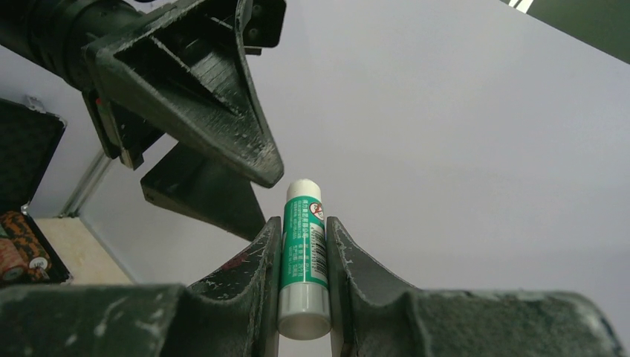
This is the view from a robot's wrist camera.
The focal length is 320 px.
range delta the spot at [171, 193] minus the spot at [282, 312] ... 7.4 centimetres
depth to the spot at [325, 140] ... 65.3 centimetres
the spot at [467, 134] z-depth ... 58.1 centimetres
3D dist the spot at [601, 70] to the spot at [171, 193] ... 68.6 centimetres
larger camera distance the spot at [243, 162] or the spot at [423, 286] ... The spot at [423, 286]
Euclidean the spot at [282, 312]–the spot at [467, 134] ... 56.8 centimetres
